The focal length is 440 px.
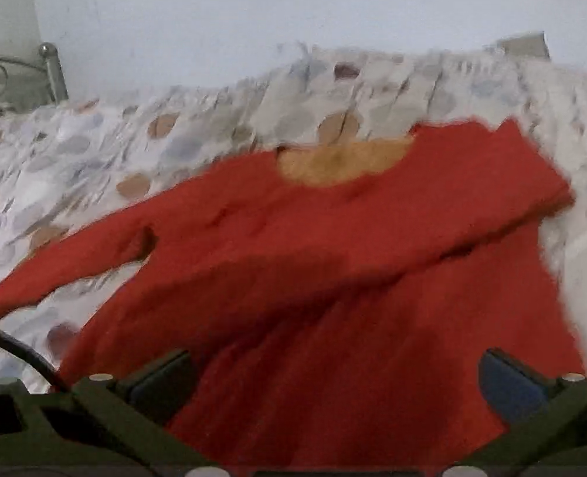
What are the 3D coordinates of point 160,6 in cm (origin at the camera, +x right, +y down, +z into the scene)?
(-54.0, -90.7, 150.2)

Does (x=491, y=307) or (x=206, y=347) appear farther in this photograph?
(x=206, y=347)

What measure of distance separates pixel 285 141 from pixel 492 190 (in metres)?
0.314

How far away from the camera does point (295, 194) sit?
0.428 m

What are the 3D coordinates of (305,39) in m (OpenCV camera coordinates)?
(0.032, -0.694, 1.418)

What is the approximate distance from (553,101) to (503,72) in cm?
12.5

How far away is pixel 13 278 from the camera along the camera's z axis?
45.6 centimetres

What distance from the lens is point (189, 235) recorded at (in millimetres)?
418

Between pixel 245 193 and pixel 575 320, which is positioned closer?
pixel 575 320

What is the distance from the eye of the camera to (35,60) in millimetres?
1662

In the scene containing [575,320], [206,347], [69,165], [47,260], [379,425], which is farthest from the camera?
[69,165]

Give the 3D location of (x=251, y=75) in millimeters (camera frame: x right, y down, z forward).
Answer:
(-162, -600, 1539)

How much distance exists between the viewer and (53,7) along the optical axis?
1.623 metres

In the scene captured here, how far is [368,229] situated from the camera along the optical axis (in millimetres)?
338

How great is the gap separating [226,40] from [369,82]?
1.070 meters

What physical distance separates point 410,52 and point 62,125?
1.086m

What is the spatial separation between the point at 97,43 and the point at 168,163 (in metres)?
1.440

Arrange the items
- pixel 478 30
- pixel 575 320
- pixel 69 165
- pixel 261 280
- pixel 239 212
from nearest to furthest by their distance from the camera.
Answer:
1. pixel 575 320
2. pixel 261 280
3. pixel 239 212
4. pixel 69 165
5. pixel 478 30

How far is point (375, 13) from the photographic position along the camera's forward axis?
1.307m

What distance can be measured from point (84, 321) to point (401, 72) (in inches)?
22.42

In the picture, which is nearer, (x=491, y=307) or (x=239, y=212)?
(x=491, y=307)

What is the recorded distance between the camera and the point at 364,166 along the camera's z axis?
45.0cm

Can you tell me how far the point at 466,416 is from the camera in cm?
17.0
